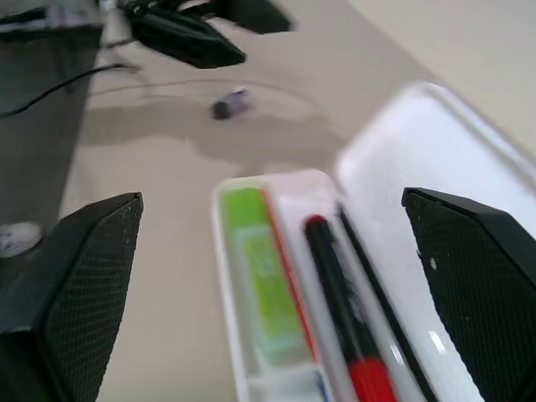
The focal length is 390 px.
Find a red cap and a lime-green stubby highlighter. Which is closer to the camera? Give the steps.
Red cap: at (369, 374), depth ≈ 18.1 cm
Lime-green stubby highlighter: at (244, 215), depth ≈ 25.6 cm
Depths: 18.1 < 25.6
Closer: red cap
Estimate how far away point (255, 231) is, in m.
0.25
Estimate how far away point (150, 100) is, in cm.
39.0
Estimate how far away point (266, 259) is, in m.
0.23
